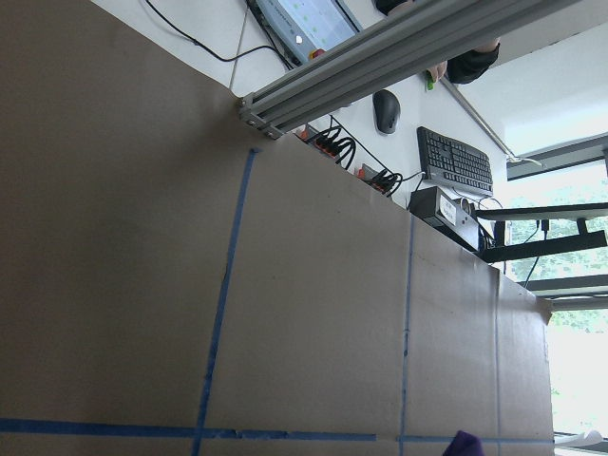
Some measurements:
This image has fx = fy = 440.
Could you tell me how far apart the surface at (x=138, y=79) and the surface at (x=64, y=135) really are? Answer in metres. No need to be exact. 0.11 m
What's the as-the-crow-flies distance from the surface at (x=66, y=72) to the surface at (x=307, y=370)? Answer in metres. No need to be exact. 0.44 m
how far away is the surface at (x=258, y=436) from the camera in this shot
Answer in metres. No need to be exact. 0.52 m
